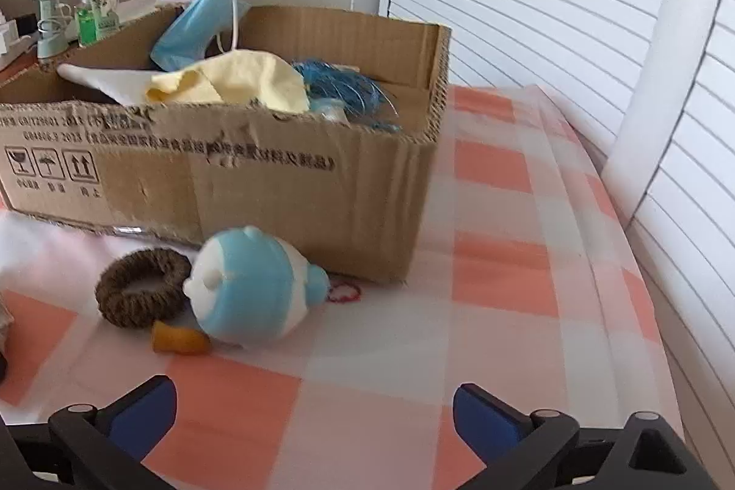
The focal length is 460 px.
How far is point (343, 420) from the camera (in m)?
0.162
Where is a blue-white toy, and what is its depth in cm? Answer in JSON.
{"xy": [251, 285], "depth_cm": 15.6}
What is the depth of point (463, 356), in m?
0.183
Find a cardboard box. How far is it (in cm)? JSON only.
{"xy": [179, 172], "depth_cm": 18.5}
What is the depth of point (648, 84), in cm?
25.1
